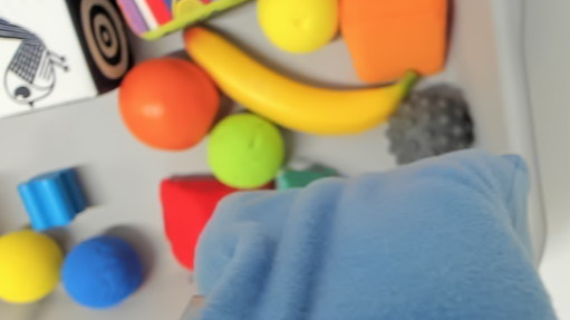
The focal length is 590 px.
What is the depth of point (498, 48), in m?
0.351
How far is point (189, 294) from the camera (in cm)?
52.8
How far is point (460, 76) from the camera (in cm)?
44.9
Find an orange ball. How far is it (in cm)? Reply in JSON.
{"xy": [170, 98], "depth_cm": 41.7}
